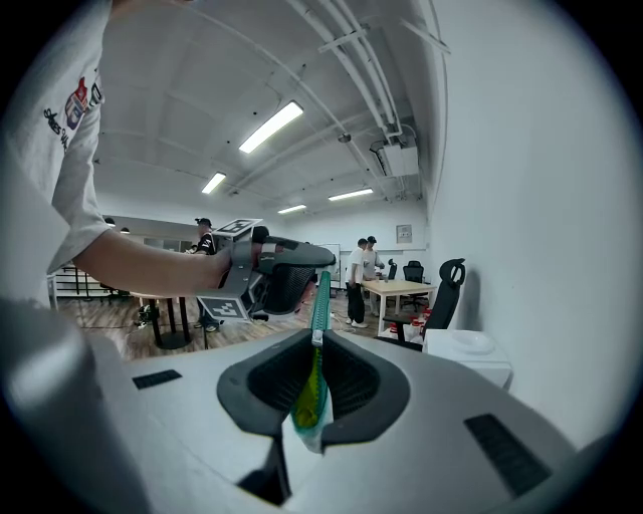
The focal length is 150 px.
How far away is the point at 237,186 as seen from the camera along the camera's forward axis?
4325mm

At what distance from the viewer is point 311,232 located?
236.24 inches

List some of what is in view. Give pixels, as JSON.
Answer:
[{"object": "zip band", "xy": [319, 300]}, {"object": "pouch", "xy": [308, 401]}]

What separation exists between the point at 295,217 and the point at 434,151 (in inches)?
217.10

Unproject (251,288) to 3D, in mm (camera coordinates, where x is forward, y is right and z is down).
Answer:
(170, -80, 39)

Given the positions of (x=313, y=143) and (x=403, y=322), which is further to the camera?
(x=313, y=143)

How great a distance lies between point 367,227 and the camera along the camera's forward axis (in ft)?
15.95

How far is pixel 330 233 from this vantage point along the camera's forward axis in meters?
5.59

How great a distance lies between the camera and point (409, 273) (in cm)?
345.8

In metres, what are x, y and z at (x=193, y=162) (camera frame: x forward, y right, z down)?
(3.017, -3.391, -2.551)

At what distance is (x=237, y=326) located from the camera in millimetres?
2500

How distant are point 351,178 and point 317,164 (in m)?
1.05

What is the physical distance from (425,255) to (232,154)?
589.2 centimetres

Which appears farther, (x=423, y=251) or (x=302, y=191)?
(x=302, y=191)

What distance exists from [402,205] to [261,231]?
16.637ft

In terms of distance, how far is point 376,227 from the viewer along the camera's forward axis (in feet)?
15.44

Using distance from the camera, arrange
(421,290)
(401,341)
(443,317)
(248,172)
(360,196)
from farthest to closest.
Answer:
(360,196) > (248,172) > (421,290) > (401,341) > (443,317)

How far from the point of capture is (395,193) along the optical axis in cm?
414.0
